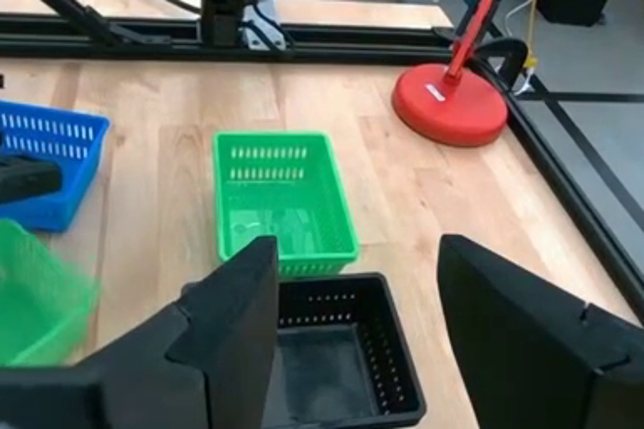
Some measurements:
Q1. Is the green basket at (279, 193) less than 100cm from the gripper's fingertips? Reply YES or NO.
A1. YES.

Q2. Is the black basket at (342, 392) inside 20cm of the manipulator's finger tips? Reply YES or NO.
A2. NO.

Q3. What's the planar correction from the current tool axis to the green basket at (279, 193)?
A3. 3.9cm to the left, 16.5cm down.

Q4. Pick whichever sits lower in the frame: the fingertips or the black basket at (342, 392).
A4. The black basket at (342, 392).

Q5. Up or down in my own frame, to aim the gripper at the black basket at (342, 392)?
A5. Down.

